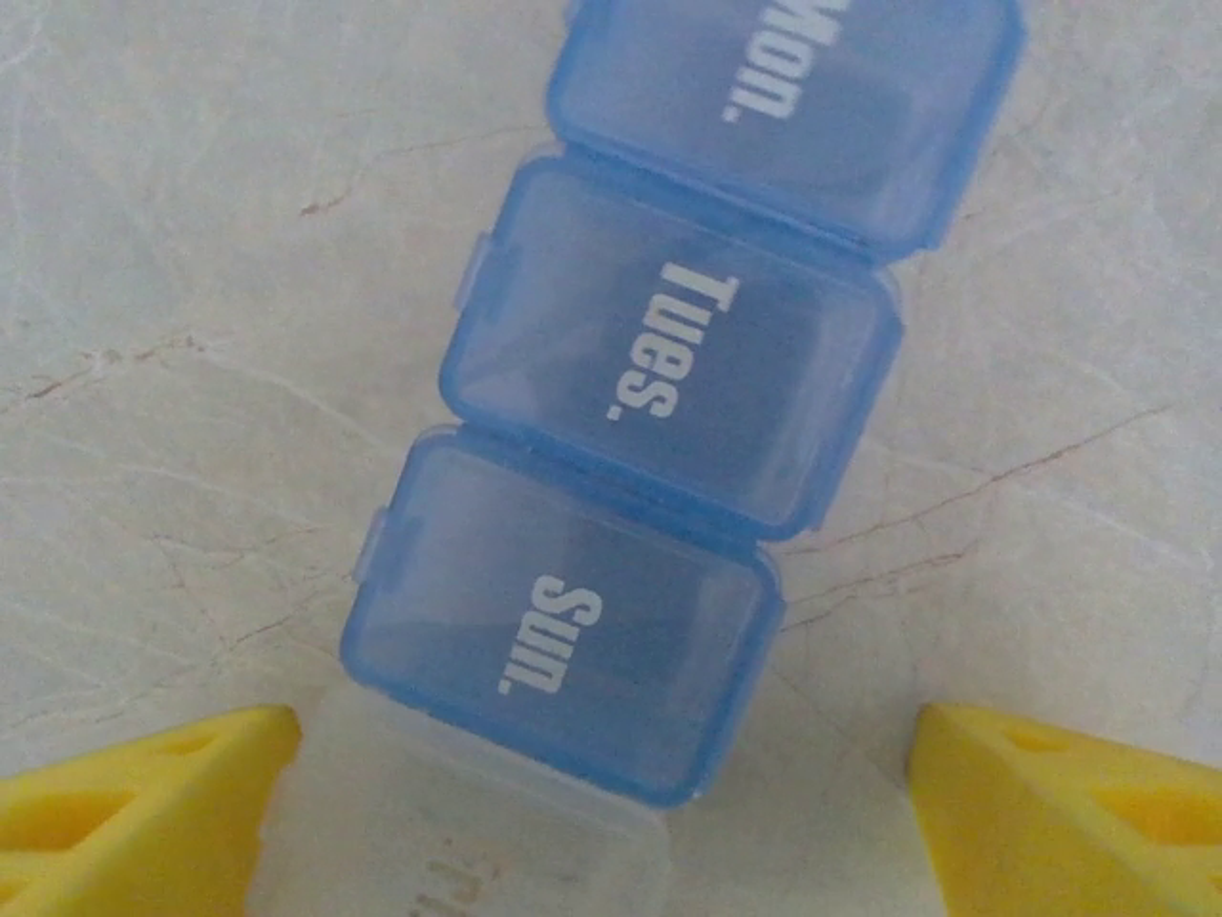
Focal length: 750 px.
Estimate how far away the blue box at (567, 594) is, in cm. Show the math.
True size: about 3.0 cm
Opposite edges: (504, 746), (613, 487)
Size in the image = sqrt((613 - 504)^2 + (746 - 487)^2) = 281 px
Depth = focal length * true size / size in the image = 750 * 3.0 / 281 = 8.0 cm
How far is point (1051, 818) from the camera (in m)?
0.07
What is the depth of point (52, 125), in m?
0.10
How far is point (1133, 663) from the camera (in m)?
0.09
